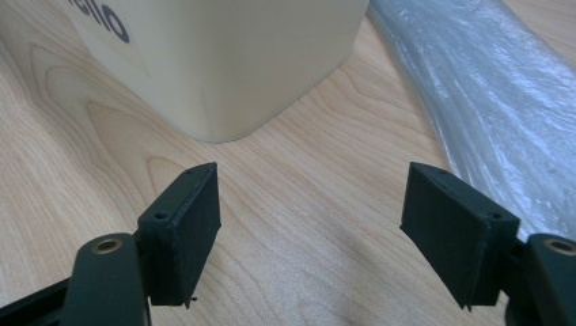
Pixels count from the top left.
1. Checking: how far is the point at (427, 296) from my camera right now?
11.7cm
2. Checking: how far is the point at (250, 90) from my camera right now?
13.6cm
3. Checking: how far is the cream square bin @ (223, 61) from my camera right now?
11.5cm
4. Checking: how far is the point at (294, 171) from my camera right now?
14.7cm
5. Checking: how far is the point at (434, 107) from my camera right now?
17.5cm
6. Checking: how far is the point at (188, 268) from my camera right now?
7.1cm
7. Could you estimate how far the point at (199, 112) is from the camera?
13.4cm
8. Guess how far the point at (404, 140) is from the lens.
16.5cm
